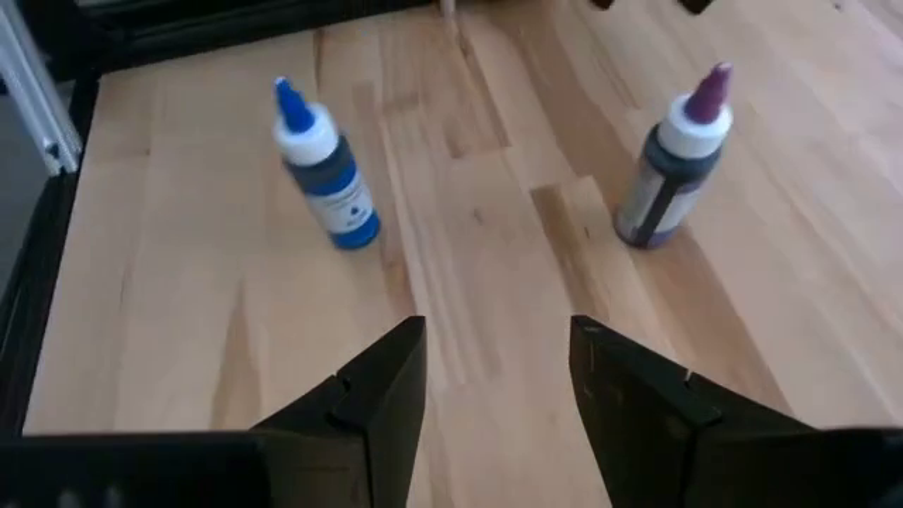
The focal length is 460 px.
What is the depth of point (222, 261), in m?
0.296
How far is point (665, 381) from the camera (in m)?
0.071
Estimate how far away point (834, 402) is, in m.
0.230
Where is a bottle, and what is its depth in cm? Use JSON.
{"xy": [318, 160], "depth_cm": 22.1}
